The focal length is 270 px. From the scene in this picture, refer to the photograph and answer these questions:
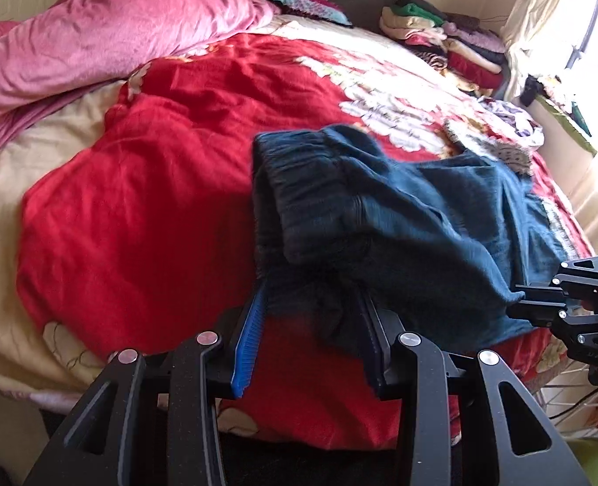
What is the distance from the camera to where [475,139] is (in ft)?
1.185

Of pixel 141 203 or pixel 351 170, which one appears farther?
pixel 141 203

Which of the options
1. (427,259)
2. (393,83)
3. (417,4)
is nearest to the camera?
(427,259)

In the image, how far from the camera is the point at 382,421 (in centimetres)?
13.5

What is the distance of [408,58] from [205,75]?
981 mm

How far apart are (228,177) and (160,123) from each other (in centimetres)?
10.5

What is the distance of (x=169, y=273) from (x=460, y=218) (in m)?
0.231

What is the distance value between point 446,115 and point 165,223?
51.9 centimetres

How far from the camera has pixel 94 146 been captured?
193mm

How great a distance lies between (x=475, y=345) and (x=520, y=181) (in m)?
0.315

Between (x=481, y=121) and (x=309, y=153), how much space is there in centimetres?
56.6

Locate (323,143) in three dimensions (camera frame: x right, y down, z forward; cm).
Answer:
(1.3, -5.3, 13.8)

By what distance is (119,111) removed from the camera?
21.6 cm

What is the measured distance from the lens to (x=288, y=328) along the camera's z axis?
148 mm

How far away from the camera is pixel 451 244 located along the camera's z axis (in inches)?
4.31

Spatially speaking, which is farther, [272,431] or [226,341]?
[272,431]

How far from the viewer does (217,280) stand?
153 millimetres

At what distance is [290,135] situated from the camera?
0.145 metres

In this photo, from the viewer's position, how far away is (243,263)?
16.1 centimetres

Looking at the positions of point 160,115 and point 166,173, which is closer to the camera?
point 166,173

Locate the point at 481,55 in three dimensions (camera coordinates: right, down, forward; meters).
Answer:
(1.272, -1.280, 1.217)

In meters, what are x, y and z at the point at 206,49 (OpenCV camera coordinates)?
(-0.191, -0.384, 0.417)

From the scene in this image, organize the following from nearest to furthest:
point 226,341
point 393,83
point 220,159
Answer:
point 226,341, point 220,159, point 393,83
